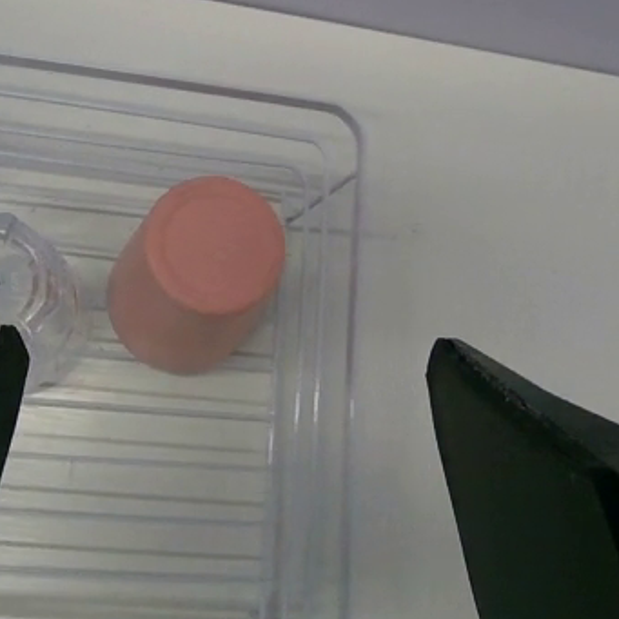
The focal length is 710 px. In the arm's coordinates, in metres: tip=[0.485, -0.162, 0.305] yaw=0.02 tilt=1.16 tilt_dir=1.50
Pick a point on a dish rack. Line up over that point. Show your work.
Dish rack: pixel (166, 556)
Going straight down, the gripper lands at: (145, 420)
Gap right in the picture ≈ 0.015 m
Gap up in the picture ≈ -0.077 m
Picture right, in the arm's axes = (cos(yaw), sin(yaw)) = (cos(0.02), sin(0.02)) = (1.000, 0.020)
Picture up, in the arm's axes = (-sin(yaw), cos(yaw)) = (-0.020, 1.000)
Move = gap right · picture right + gap up · picture up = 0.015 · (1.000, 0.020) + (-0.077) · (-0.020, 1.000) = (0.017, -0.077) m
New position = tip + move = (0.485, -0.162) + (0.017, -0.077) = (0.502, -0.239) m
Distance to move = √(0.017² + (-0.077)²) = 0.079 m
Lined up before the move (within 0.02 m)? 0.079 ≥ 0.02, so no
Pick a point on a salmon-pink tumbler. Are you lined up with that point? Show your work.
Salmon-pink tumbler: pixel (196, 269)
Going straight down, the gripper lands at: (145, 420)
Gap right in the picture ≈ 0.009 m
Gap up in the picture ≈ 0.053 m
Picture right, in the arm's axes = (cos(yaw), sin(yaw)) = (cos(0.02), sin(0.02)) = (1.000, 0.020)
Picture up, in the arm's axes = (-sin(yaw), cos(yaw)) = (-0.020, 1.000)
Move = gap right · picture right + gap up · picture up = 0.009 · (1.000, 0.020) + 0.053 · (-0.020, 1.000) = (0.008, 0.053) m
New position = tip + move = (0.485, -0.162) + (0.008, 0.053) = (0.493, -0.109) m
Distance to move = √(0.008² + 0.053²) = 0.054 m
Lined up (within 0.02 m)? 0.054 ≥ 0.02, so no
